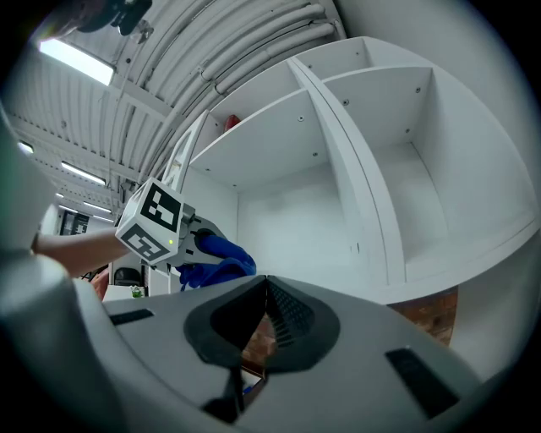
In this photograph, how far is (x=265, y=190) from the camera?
0.473 m

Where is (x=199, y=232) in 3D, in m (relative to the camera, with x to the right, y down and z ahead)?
(-0.123, 0.032, 0.205)

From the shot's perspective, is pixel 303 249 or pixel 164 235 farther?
pixel 303 249

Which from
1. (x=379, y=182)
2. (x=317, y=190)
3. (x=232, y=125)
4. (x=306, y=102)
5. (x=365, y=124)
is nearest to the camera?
(x=379, y=182)

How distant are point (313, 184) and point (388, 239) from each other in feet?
1.061

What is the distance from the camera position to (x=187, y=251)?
171 millimetres

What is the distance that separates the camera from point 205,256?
0.627 feet

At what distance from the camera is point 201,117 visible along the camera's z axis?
16.77 inches

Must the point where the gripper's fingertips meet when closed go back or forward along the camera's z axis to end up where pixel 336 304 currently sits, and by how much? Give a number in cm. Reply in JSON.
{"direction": "back", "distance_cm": 5.2}

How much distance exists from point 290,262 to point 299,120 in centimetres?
37.0

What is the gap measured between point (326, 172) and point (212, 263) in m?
0.385

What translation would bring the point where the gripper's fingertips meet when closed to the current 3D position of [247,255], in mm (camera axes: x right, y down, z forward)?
(-39, 29, 138)

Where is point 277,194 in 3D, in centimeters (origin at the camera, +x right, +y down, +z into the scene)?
(2.6, -6.8, 44.1)

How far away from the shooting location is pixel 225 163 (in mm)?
364

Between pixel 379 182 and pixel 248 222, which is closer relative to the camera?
pixel 379 182

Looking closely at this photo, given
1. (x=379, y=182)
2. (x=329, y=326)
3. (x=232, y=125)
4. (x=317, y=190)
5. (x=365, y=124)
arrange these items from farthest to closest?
1. (x=232, y=125)
2. (x=317, y=190)
3. (x=365, y=124)
4. (x=379, y=182)
5. (x=329, y=326)

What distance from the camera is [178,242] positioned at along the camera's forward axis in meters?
0.157

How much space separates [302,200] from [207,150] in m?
0.311

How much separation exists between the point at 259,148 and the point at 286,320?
1.148 feet

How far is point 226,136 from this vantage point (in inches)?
10.70

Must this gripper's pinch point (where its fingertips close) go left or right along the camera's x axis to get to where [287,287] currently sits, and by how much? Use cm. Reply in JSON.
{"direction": "right", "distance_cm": 2.0}

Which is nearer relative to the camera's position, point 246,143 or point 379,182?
point 379,182

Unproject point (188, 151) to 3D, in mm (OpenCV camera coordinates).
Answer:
(-275, -210, 359)

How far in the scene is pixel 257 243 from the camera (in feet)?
1.438

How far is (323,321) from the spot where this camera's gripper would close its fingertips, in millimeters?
72

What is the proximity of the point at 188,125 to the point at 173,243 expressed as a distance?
4.920 ft

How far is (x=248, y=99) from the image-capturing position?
412 millimetres
